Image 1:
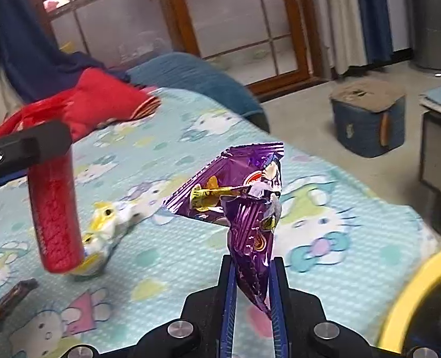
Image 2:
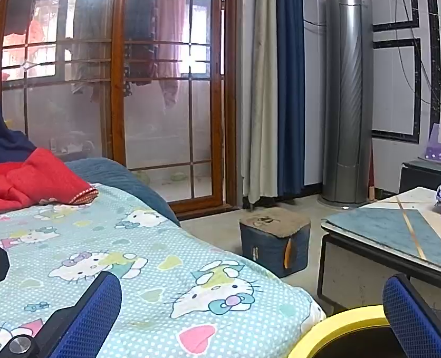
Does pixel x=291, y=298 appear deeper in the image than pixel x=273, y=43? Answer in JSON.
{"answer": false}
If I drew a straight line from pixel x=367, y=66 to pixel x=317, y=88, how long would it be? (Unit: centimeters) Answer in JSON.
{"answer_cm": 46.1}
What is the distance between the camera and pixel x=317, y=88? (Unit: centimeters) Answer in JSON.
{"answer_cm": 247.8}
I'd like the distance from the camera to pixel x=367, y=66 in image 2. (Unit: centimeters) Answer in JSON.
{"answer_cm": 217.6}
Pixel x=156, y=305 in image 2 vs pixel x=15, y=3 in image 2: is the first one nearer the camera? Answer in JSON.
{"answer": true}
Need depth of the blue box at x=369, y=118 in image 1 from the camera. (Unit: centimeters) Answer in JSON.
{"answer_cm": 115.2}
